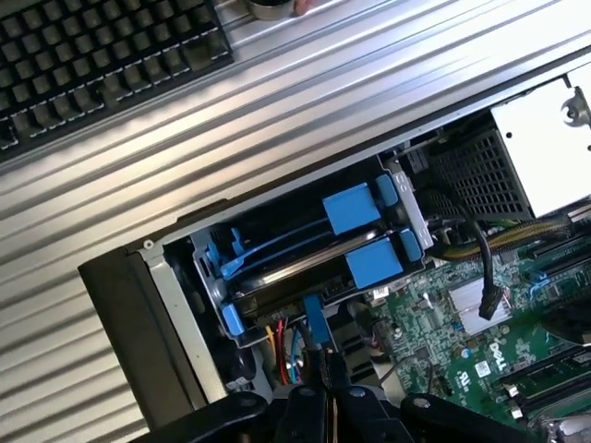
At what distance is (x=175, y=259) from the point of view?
0.628 feet

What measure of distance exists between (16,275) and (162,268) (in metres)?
0.274

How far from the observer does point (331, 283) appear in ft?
0.663

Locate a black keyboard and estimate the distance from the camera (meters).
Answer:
(102, 45), 0.318 meters

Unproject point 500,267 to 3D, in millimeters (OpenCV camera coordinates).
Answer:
(192, 39, 337)

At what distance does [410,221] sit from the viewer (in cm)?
19.8

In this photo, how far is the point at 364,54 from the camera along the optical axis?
358mm

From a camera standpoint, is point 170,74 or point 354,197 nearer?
point 354,197

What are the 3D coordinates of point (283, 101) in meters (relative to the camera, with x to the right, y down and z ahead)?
(-0.011, -0.122, 0.357)

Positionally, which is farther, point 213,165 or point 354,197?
point 213,165

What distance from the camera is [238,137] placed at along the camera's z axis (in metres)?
0.358

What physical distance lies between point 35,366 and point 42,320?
47 mm

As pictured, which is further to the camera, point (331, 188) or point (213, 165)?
point (213, 165)

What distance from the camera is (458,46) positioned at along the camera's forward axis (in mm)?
358

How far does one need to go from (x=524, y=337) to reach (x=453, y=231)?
0.411ft

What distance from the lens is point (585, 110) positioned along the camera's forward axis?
0.187 metres

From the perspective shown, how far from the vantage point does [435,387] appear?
0.337 metres

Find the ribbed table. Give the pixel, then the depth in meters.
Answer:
[277, 120], 0.357 meters

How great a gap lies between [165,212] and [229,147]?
9.0 cm

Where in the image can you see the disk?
[293,261]
